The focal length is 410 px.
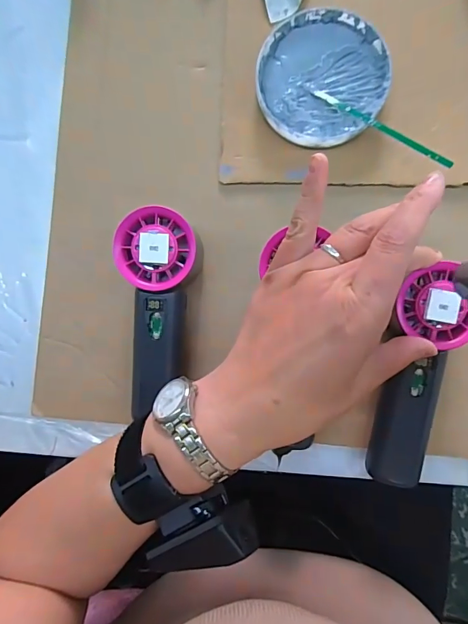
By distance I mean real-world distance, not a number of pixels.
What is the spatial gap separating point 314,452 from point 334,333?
6.05 inches

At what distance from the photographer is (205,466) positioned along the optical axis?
222 mm

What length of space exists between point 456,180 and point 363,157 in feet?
0.240

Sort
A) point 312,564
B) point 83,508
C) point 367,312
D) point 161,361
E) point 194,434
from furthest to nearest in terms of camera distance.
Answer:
1. point 312,564
2. point 161,361
3. point 83,508
4. point 194,434
5. point 367,312

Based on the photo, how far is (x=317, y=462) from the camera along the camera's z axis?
32.2cm

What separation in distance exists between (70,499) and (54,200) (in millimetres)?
231

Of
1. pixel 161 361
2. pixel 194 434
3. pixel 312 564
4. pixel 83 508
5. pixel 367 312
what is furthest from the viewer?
pixel 312 564

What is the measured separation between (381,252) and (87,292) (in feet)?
0.777

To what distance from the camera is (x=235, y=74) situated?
33.7 cm

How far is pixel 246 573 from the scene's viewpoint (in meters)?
0.312

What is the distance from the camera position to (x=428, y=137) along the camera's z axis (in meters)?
0.329

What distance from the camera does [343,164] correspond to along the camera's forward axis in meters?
0.324

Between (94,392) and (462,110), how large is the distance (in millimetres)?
371

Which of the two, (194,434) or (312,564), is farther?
(312,564)

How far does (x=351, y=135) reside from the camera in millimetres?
312

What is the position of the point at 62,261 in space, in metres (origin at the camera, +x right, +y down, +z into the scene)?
(-0.142, -0.042, 0.340)

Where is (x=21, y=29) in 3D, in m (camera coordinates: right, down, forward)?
(-0.183, -0.243, 0.353)

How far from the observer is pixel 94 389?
336 millimetres

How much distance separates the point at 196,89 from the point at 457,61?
0.209 metres

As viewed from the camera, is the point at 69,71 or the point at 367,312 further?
the point at 69,71

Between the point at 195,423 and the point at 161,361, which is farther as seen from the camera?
the point at 161,361

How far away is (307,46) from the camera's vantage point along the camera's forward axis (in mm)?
323

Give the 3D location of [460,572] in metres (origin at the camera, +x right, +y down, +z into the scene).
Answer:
(0.548, 0.630, 0.993)
